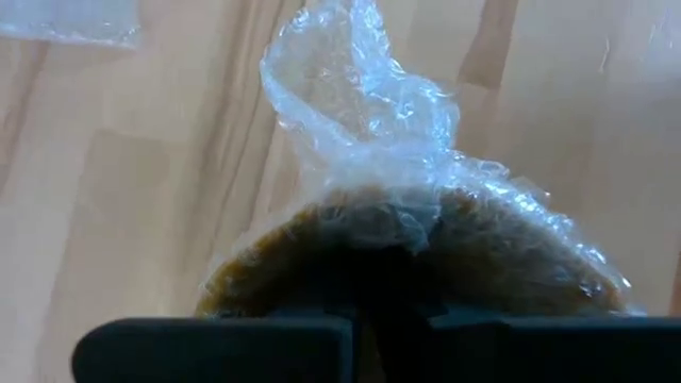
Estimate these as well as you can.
From where the picture was taken, the spot at pixel column 648, row 235 is about 138 mm away.
The segment joining the spot at pixel column 17, row 230 and the spot at pixel column 648, row 235 has a length of 263 mm.
Looking through the camera, the spot at pixel column 625, row 287 is about 132 mm away.
The spot at pixel column 518, row 65 appears at a camera distance of 139 mm.
Straight-line distance, the spot at pixel column 55, row 69 to the spot at pixel column 625, row 287: 249 mm.
